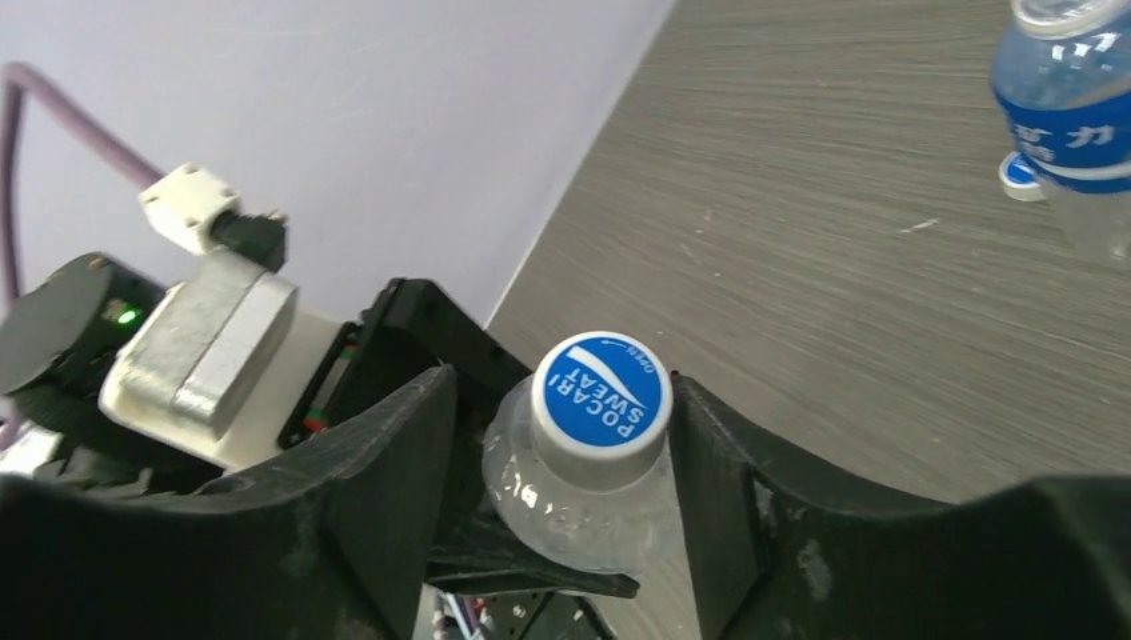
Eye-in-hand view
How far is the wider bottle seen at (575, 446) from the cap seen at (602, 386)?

0.014 meters

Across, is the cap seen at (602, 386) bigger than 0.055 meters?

no

